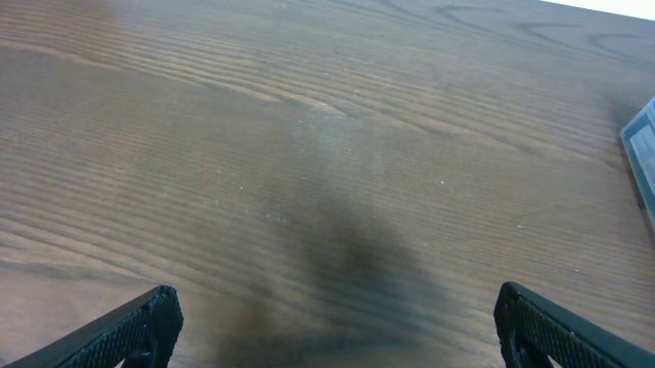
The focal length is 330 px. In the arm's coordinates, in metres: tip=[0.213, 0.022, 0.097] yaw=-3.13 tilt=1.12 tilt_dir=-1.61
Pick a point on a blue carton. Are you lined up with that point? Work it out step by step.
Blue carton: at (638, 132)
Spot straight below the gripper: (305, 366)
Gap right in the picture ≈ 0.291 m
Gap up in the picture ≈ 0.193 m
Picture right, in the arm's axes = (cos(yaw), sin(yaw)) = (cos(-3.13), sin(-3.13)) = (-1.000, -0.012)
Picture up, in the arm's axes = (-sin(yaw), cos(yaw)) = (0.012, -1.000)
Move = gap right × picture right + gap up × picture up = 0.291 × (-1.000, -0.012) + 0.193 × (0.012, -1.000) = (-0.289, -0.196) m
Target = tip + move = (0.213, 0.022) + (-0.289, -0.196) = (-0.076, -0.174) m
Distance to move = √((-0.289)² + (-0.196)²) = 0.349 m
Lined up (within 0.02 m)? 0.349 ≥ 0.02, so no
